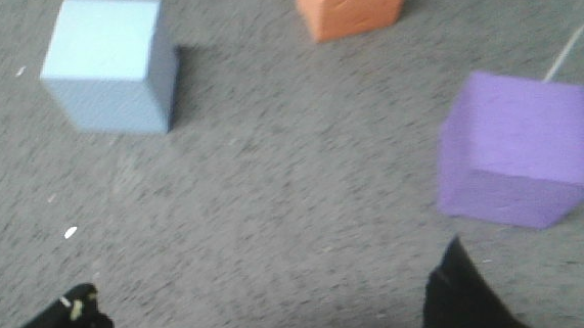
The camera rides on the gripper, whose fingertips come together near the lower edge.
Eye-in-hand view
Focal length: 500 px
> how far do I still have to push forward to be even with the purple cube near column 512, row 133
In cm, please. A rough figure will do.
15 cm or so.
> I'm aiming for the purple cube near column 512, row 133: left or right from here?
Going by the photo, right.
